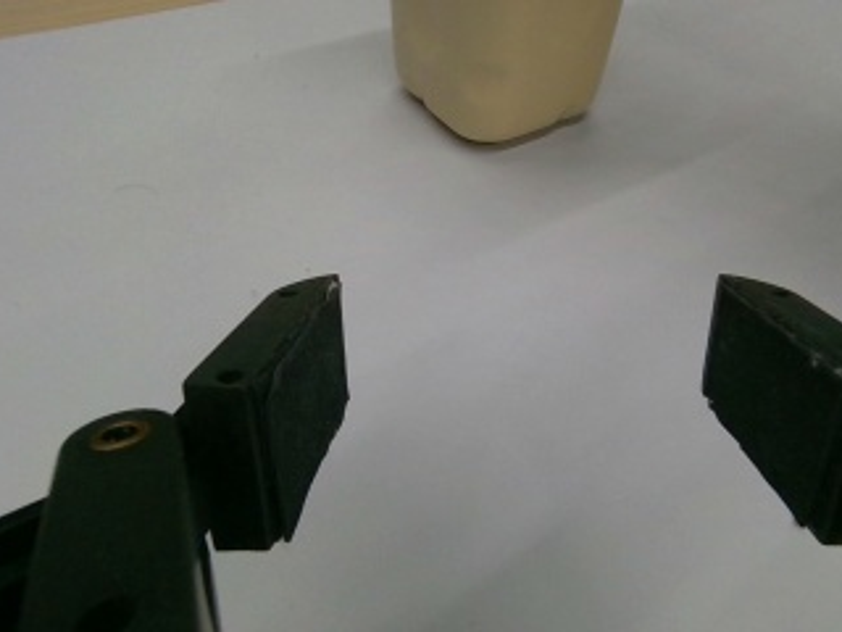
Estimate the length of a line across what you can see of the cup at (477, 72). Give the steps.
Physical span ≈ 9.8 cm
Endpoints: (398, 72), (603, 72)
Apparent span = 603 - 398 = 205 px
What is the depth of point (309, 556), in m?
0.15
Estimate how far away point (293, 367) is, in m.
0.08
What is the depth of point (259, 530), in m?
0.07
